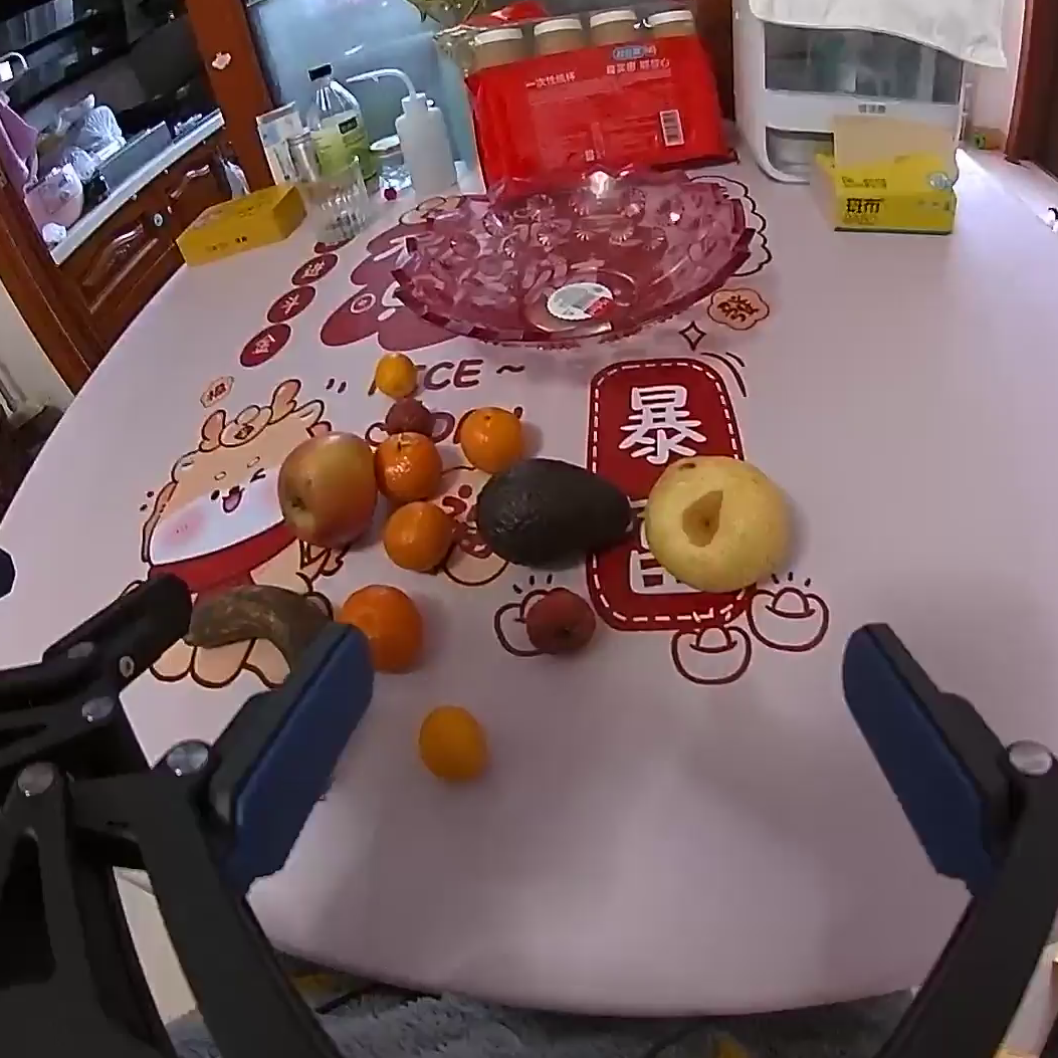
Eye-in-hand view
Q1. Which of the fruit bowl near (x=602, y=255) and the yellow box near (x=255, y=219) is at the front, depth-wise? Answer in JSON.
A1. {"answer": "fruit bowl"}

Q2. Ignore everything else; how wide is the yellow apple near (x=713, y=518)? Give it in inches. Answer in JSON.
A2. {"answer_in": 2.8}

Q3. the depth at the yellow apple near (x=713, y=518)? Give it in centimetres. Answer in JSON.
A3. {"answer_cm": 29.2}

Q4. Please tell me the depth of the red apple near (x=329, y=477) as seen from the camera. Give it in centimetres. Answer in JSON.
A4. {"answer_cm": 31.5}

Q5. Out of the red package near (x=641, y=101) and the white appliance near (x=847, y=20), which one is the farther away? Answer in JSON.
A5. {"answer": "red package"}

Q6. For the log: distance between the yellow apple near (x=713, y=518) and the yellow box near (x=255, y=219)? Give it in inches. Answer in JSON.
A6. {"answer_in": 28.0}

